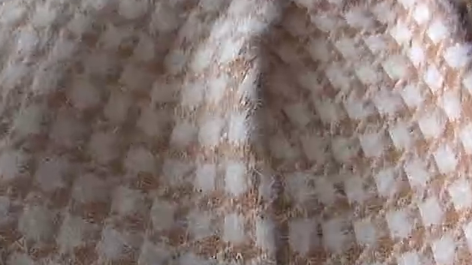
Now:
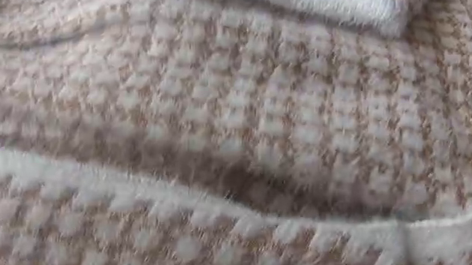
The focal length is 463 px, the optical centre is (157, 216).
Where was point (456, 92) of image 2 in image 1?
out of view
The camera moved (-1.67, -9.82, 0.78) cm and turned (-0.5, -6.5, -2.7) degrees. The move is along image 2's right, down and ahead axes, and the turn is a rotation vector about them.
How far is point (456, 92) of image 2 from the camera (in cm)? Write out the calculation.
Same point in image 1: out of view, so can't triangulate
Depth ≈ 16.8 cm
